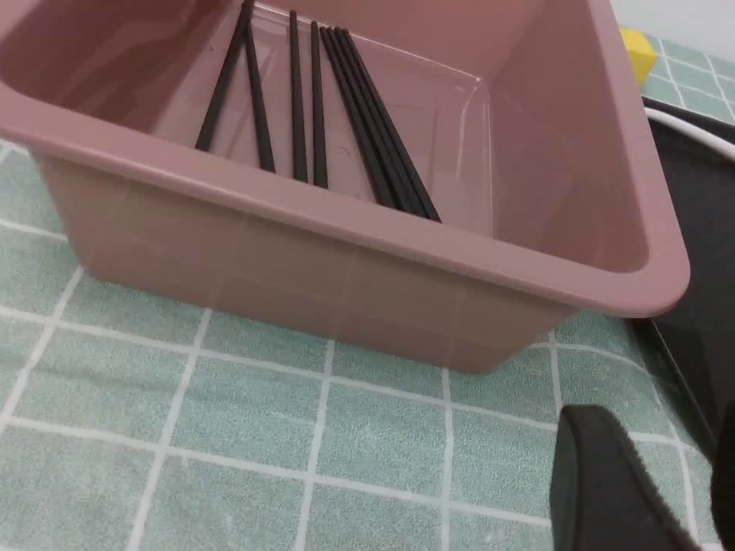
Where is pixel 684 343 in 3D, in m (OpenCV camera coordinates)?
(0.147, 0.032, 0.314)

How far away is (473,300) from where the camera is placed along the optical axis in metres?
0.223

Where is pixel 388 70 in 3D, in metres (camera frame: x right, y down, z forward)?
(0.013, -0.123, 0.414)

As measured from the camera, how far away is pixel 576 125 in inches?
11.82

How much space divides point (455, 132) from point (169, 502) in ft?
0.849

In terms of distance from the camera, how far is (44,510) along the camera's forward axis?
0.197 m

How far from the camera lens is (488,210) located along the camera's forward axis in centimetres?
35.0

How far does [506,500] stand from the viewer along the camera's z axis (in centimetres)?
24.1

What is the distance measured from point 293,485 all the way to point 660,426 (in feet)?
0.513

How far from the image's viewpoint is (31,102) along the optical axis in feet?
0.598

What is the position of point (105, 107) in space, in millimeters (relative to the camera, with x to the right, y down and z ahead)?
(-102, -66, 277)

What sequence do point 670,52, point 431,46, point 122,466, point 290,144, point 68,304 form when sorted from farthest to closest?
point 670,52
point 431,46
point 290,144
point 68,304
point 122,466

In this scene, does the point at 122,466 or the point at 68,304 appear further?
the point at 68,304

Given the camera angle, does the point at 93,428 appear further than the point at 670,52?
No

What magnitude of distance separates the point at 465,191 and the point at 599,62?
0.294 feet

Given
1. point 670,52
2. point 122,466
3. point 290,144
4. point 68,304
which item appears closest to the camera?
point 122,466

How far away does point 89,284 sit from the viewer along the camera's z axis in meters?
0.253

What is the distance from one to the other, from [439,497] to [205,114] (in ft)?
0.692

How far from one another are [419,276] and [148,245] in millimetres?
88

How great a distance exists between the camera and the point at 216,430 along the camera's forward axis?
0.228 meters

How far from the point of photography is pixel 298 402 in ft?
0.800

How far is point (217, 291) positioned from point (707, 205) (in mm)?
308
